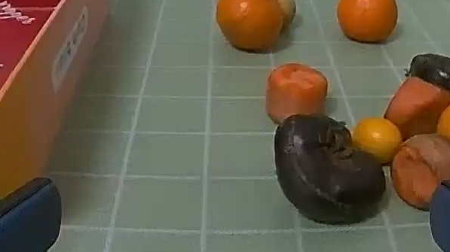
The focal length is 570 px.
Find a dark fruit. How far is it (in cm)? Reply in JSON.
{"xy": [333, 182], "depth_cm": 20.6}
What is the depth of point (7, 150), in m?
0.19
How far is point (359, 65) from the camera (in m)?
0.34
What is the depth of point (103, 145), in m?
0.26
